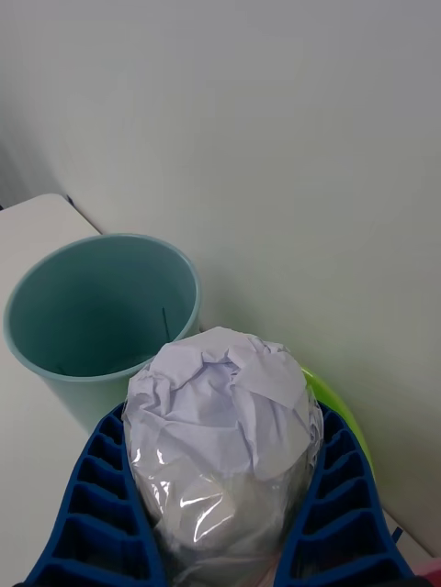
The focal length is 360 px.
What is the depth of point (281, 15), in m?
0.223
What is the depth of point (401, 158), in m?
0.210
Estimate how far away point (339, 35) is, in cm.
20.3
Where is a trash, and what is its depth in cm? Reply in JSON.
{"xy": [221, 431], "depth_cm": 9.3}
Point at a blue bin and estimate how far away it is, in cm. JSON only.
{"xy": [100, 316], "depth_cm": 44.0}
